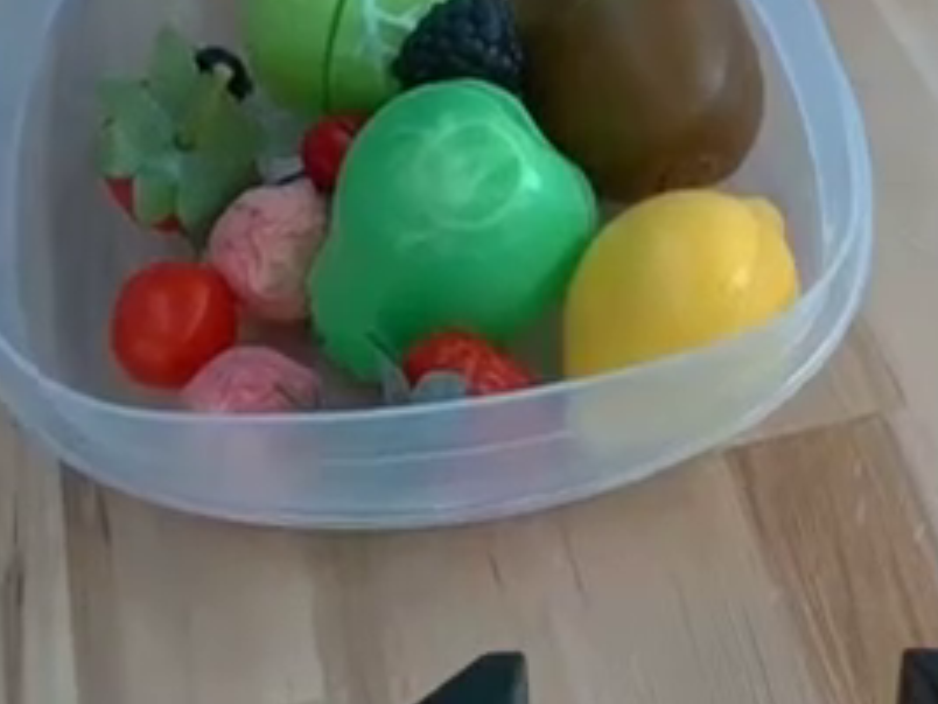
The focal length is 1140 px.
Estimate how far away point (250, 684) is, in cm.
21.0
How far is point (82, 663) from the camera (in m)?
0.210
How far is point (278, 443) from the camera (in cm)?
19.8
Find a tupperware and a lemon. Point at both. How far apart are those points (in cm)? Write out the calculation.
Tupperware: pixel (1, 257), depth ≈ 21.1 cm
Lemon: pixel (680, 278), depth ≈ 20.6 cm
Difference across the image ≈ 12.6 cm
Depth difference = 21.1 - 20.6 = 0.5 cm
Straight-line distance = sqrt(difference across the image^2 + depth difference^2) = sqrt(12.6^2 + 0.5^2) = 12.6 cm
